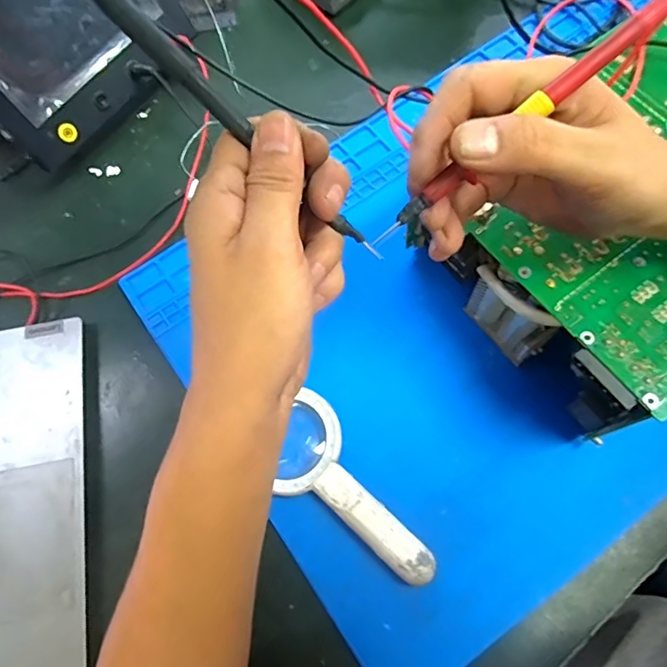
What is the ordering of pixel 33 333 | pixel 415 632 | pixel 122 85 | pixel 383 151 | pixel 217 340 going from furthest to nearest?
pixel 122 85 > pixel 33 333 > pixel 415 632 > pixel 383 151 > pixel 217 340

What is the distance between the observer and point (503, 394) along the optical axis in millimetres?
400

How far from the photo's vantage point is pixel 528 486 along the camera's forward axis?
0.377 metres

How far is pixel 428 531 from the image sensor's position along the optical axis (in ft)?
1.223

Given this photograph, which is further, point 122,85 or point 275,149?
point 122,85

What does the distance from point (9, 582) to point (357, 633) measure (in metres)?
0.251

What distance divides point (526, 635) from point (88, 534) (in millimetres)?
319

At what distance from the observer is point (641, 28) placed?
0.649ft

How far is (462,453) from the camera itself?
1.294 ft

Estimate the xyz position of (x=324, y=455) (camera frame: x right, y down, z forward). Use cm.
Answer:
(-0.7, 9.0, 37.8)

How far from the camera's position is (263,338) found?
0.189 meters

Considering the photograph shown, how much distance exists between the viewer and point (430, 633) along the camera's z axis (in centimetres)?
34.8

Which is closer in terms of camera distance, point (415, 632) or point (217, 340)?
point (217, 340)

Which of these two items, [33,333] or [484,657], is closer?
[484,657]

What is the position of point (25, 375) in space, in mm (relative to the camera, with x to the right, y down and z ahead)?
(-253, 35, 417)

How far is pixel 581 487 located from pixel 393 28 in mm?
508

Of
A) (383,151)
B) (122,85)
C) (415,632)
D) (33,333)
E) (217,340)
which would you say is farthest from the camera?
(122,85)

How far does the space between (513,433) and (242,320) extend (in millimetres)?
278

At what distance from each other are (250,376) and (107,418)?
273 mm

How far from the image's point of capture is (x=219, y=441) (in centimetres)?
20.4

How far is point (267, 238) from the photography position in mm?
189

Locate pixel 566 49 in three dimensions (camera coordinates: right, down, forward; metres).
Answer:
(0.232, -0.283, 0.505)

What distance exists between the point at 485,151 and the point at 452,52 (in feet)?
1.310
